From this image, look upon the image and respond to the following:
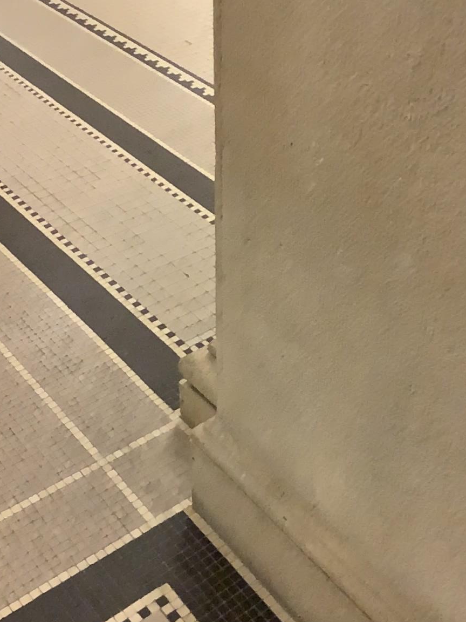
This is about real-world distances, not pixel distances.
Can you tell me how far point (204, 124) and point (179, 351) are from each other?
1.28m

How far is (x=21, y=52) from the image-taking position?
144 inches

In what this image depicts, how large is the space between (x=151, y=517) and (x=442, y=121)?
1124 millimetres

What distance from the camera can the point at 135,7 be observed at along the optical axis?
13.4ft

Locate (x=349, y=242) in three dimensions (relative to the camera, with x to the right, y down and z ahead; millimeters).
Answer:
(148, -87, 1087)

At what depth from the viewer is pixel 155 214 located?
8.70ft

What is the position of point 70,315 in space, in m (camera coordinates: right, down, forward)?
(-0.42, 0.01, 2.25)

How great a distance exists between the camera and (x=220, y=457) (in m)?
1.60

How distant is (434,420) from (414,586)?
0.32m

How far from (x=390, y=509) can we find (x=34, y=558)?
772 millimetres

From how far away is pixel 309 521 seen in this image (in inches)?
56.1

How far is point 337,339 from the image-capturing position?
3.90 ft

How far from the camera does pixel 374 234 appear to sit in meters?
1.04

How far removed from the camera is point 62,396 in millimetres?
2020

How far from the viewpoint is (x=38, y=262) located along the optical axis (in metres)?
2.44

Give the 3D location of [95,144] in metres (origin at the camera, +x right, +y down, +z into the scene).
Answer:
(-0.48, -0.58, 2.99)
